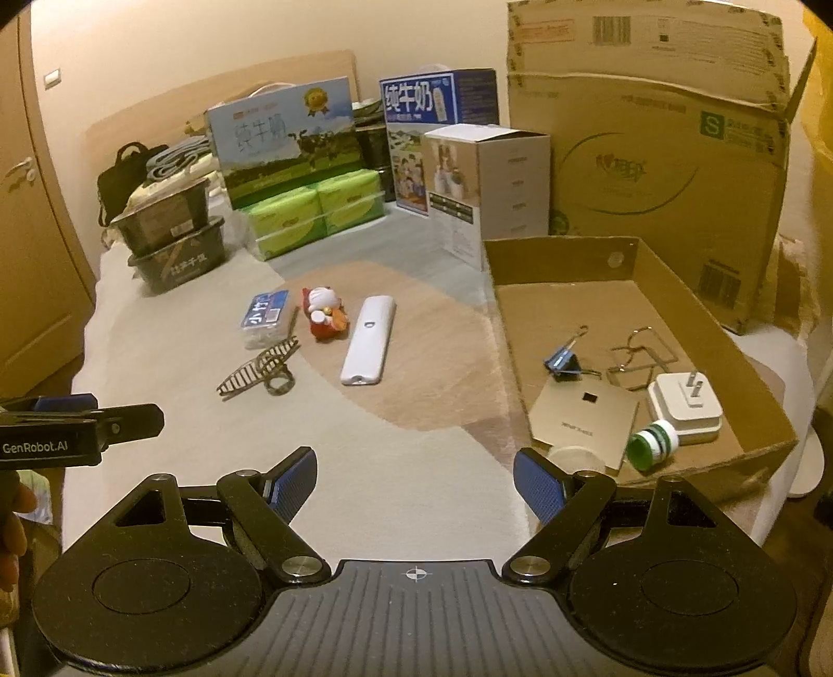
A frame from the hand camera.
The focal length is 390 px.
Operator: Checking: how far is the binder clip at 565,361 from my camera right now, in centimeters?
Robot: 32.1 centimeters
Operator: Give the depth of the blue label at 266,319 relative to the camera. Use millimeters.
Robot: 426 millimeters
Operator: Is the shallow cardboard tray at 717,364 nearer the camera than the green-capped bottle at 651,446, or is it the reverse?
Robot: The green-capped bottle
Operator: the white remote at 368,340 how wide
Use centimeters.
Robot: 4.0 centimeters
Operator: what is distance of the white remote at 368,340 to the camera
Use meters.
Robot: 0.402 meters
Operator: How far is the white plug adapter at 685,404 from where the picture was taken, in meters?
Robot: 0.262 meters
